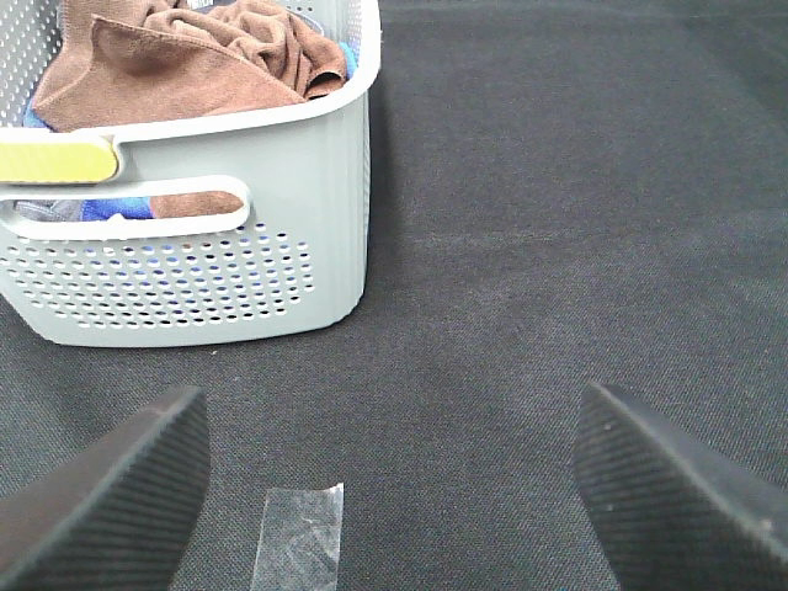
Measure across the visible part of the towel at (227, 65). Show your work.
Actual size ~ 22.7 cm
Endpoints: (51, 65), (345, 65)
Size in the image = 345 - 51 = 294 px
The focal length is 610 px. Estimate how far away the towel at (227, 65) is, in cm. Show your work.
Distance = focal length * actual size / size in the image = 610 * 22.7 / 294 = 47.1 cm
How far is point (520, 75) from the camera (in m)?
0.632
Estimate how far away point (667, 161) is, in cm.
54.4
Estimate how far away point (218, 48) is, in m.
0.456
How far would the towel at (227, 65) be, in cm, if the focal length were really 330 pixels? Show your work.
Distance = focal length * actual size / size in the image = 330 * 22.7 / 294 = 25.5 cm
